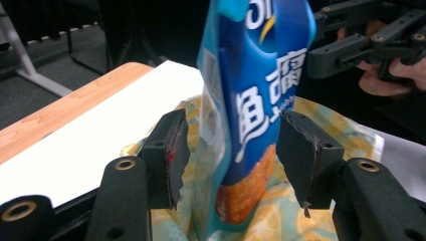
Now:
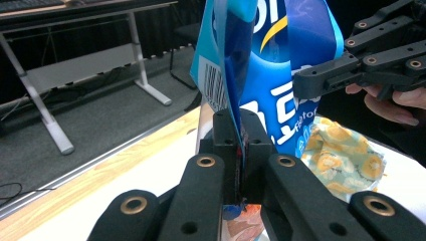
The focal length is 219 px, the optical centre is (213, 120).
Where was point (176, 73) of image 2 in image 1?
[80, 58]
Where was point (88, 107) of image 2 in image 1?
out of view
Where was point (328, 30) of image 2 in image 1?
moved
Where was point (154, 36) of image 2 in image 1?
[40, 10]
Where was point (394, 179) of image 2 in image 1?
hidden
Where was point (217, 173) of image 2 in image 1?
on the gripper
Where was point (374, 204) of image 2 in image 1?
on the gripper
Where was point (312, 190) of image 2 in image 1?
on the gripper
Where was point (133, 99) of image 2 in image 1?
[14, 96]
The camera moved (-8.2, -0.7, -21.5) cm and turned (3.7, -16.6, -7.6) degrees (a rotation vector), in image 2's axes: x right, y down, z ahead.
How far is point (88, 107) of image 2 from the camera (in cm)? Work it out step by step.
Match in image 1: out of view, so can't triangulate
Depth by eye ~ 169.8 cm
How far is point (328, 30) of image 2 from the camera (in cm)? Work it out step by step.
Match in image 1: it moved, so can't triangulate
Depth by eye ~ 14.8 cm
